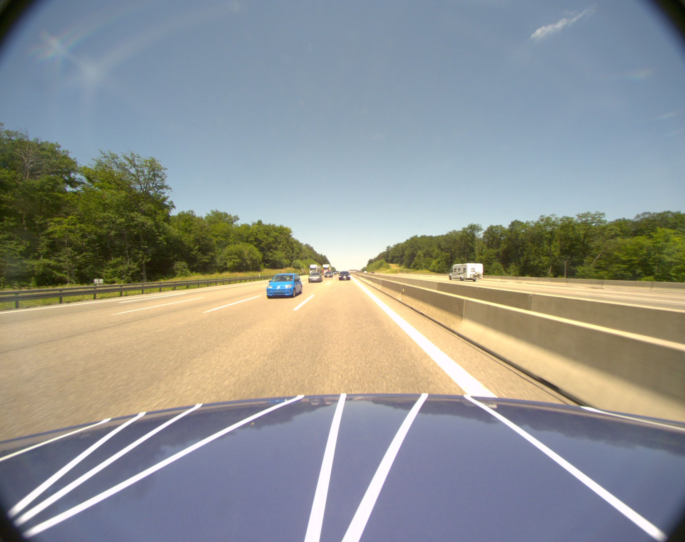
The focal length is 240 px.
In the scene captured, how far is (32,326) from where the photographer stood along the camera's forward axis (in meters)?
8.45

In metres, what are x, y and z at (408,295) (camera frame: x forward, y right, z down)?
(10.00, 2.70, 0.91)

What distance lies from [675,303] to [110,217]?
70.9m

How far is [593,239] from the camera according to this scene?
57.9 metres

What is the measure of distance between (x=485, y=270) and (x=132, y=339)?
35253mm

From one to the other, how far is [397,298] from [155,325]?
966 centimetres

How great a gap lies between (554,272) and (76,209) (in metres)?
105

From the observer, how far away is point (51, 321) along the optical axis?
922 cm

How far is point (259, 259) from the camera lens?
258 ft

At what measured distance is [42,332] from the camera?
24.8ft

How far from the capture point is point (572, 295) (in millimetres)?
15802

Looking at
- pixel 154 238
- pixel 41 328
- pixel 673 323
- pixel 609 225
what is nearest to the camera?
pixel 673 323

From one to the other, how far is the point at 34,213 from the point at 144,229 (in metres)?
15.0

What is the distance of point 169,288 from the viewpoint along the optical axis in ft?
92.9

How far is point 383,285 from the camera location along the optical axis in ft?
54.9

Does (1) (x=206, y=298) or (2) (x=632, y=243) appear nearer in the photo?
(1) (x=206, y=298)

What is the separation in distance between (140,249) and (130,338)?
161 feet

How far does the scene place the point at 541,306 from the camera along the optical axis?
550 centimetres

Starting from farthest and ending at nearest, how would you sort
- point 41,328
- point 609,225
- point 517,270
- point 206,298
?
point 517,270
point 609,225
point 206,298
point 41,328

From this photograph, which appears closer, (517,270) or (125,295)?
(125,295)

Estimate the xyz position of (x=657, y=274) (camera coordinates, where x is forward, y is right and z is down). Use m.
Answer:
(42.95, 55.92, 0.14)

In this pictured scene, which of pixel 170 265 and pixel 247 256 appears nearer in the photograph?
pixel 170 265

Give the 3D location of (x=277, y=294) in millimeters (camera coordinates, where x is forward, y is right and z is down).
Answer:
(13926, -3867, 1208)
